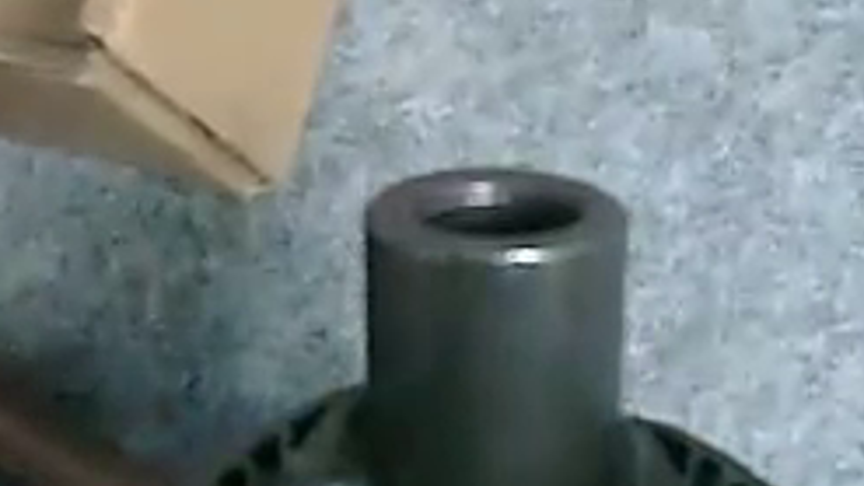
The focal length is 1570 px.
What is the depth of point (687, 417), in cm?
18.0
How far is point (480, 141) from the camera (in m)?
0.191
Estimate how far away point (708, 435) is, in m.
0.179
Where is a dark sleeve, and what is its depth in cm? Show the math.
Location: (498, 326)
Opposite edges: (369, 396), (620, 396)
Size in pixels = 620 - 369 = 251 px
Physical size ≈ 1.8 cm
Distance = focal length · physical size / size in pixels = 1570 · 1.8 / 251 = 11.3 cm
